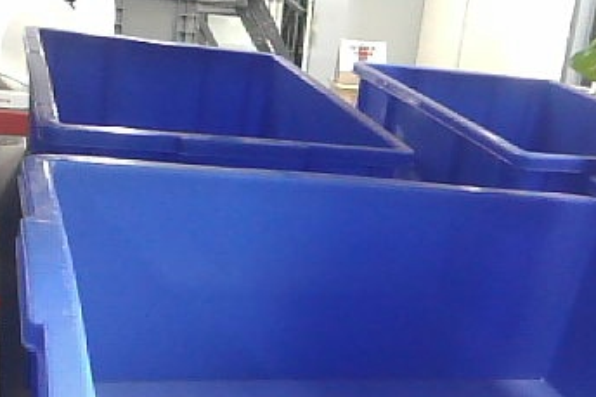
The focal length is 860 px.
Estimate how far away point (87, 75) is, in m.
1.22
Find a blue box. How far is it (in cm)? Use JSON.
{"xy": [110, 96], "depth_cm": 122.5}
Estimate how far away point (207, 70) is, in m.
1.22
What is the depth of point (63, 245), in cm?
44.9
